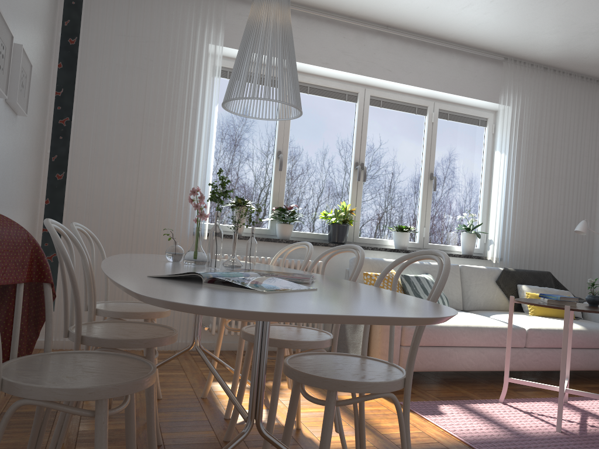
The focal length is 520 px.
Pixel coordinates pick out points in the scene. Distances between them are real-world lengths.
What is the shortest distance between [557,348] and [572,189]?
6.90 feet

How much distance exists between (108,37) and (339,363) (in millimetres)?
3192

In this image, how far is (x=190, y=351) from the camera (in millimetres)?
4045

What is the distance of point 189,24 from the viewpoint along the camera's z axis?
13.1ft

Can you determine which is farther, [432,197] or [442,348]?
[432,197]

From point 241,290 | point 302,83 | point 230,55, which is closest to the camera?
point 241,290

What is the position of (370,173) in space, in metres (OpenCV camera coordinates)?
(0.67, -0.57, 4.93)

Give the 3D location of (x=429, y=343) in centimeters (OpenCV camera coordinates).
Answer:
(88, 75, 353)

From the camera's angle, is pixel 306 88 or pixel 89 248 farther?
pixel 306 88

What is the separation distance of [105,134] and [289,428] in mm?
2863

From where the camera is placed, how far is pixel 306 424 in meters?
2.61

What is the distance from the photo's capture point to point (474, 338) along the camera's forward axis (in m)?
3.64

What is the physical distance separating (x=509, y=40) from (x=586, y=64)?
1.01 m

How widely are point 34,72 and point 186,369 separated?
2.07 m

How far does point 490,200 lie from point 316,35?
7.99ft

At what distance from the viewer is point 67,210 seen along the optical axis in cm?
376

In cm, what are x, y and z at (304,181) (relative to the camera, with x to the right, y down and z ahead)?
(5, -47, 470)

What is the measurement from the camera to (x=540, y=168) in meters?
5.20

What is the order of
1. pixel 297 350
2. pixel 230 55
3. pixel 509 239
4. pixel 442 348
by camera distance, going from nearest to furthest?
pixel 297 350, pixel 442 348, pixel 230 55, pixel 509 239

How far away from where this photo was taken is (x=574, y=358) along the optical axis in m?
3.95

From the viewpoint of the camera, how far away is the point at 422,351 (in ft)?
11.5

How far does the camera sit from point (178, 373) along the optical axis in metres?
3.38

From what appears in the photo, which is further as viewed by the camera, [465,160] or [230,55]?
[465,160]
